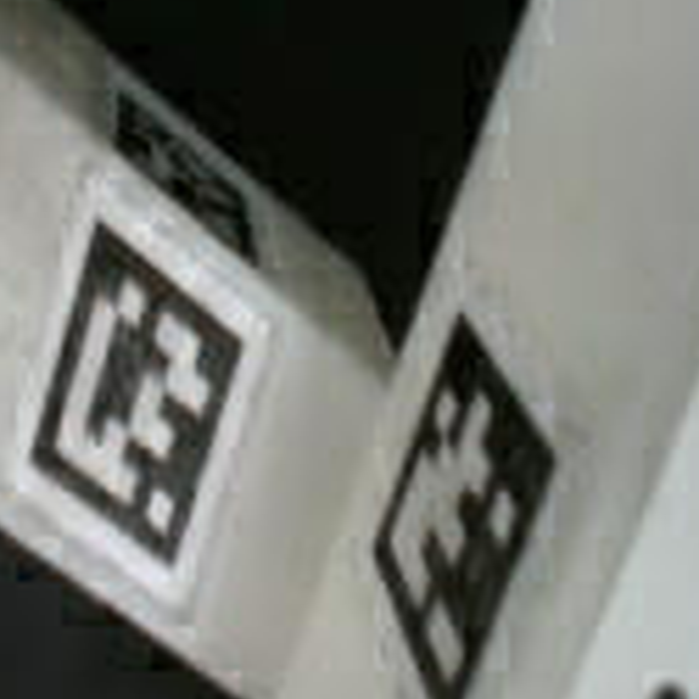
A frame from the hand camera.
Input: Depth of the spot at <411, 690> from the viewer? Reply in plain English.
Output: The camera is 95 millimeters from the spot at <411, 690>.
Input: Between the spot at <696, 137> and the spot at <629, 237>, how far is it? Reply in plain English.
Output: About 7 millimeters, straight-line.
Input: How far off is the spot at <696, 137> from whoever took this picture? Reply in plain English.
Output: 81 millimeters, roughly.
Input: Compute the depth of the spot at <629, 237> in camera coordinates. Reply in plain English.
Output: It's 84 millimeters away.
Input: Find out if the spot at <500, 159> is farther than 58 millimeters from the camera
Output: Yes
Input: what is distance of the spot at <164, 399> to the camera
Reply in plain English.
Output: 105 millimeters from the camera.
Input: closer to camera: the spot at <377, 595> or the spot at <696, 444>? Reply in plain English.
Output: The spot at <377, 595> is the nearer one.
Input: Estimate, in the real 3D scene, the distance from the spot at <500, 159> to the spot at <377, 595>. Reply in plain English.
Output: About 31 millimeters, straight-line.
